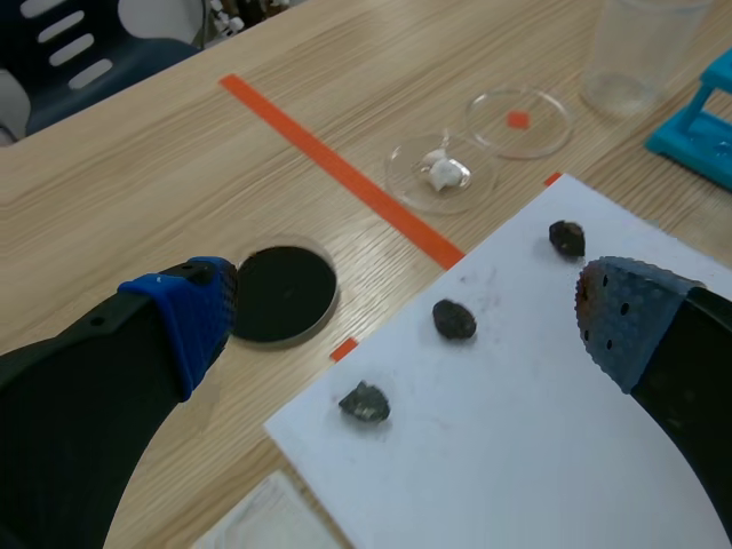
Any idea how far the stones @ (454,319) is from the spot at pixel (642,400) (meters)?
Answer:
The distance is about 0.188 metres.
I'd like the distance from the camera to the spot at pixel (642,400). Report lengths in meters.
Answer:
Roughly 0.092 metres.
Report the point-to-point distance between the spot at pixel (398,132) and the spot at pixel (138,508). Report lengths in meters.
Answer:
The distance is about 0.341 metres.
How far is the spot at pixel (491,78) located from the spot at pixel (331,523) (meters)?
Answer:
Around 0.410 metres.
What's the depth of the stones @ (454,319) in this frame (meters)?
Answer:
Depth: 0.280 metres.
What's nearer the camera in this picture, the spot at pixel (167,146) or the spot at pixel (331,523)?
Answer:
The spot at pixel (331,523), I think.
